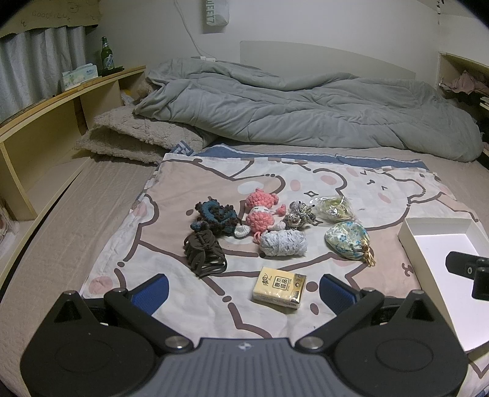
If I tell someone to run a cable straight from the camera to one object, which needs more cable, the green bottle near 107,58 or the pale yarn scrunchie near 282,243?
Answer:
the green bottle
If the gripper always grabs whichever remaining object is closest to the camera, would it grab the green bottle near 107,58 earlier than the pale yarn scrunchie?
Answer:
no
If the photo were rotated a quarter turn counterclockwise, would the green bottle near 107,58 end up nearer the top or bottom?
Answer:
bottom
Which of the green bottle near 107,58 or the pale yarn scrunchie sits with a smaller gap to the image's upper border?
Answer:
the green bottle
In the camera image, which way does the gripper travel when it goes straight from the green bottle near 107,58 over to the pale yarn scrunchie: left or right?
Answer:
right
